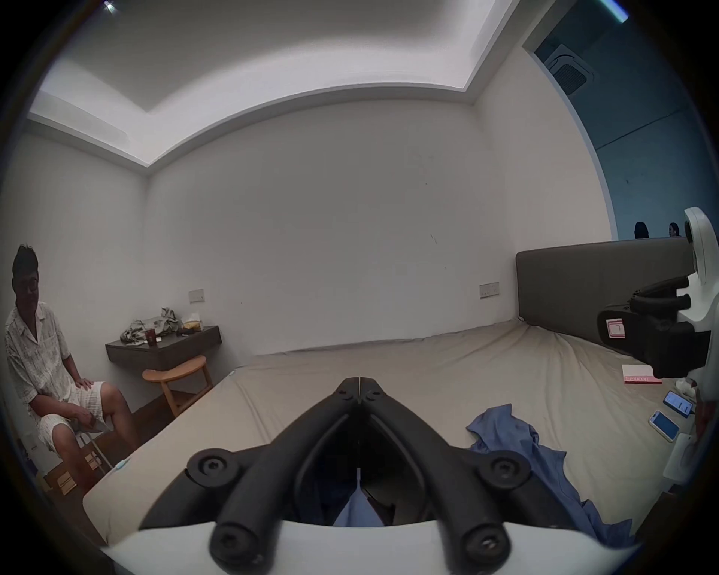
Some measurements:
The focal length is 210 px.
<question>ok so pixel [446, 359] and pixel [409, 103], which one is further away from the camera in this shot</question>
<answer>pixel [409, 103]</answer>
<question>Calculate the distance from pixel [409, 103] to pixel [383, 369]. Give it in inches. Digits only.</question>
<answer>75.7</answer>
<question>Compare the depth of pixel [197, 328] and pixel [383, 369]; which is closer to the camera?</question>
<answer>pixel [383, 369]</answer>
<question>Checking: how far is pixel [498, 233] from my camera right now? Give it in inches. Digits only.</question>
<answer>52.0</answer>
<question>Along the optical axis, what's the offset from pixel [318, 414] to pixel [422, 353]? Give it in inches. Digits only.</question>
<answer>40.3</answer>
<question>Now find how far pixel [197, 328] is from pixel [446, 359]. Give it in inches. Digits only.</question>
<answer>62.4</answer>
